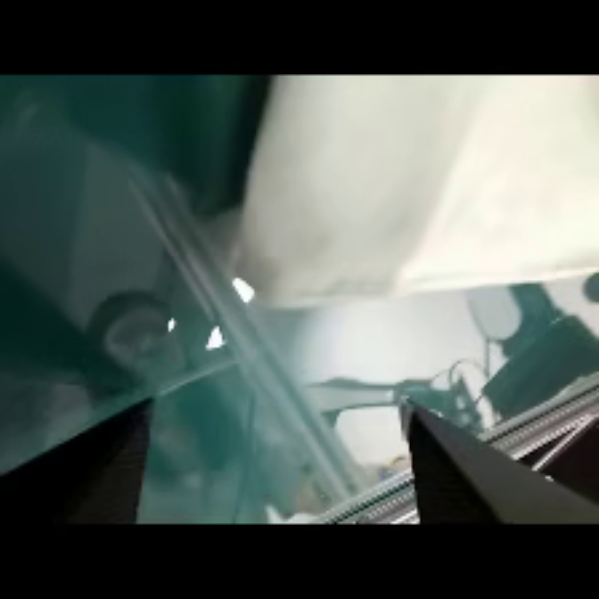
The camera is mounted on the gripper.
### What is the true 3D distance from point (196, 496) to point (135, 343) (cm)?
12.9 centimeters

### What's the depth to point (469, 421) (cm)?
44.3 centimeters

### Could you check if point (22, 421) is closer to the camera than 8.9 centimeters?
no

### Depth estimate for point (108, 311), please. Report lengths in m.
0.174 meters

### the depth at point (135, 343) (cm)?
18.8 centimeters

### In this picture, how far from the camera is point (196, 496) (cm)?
29.3 centimeters

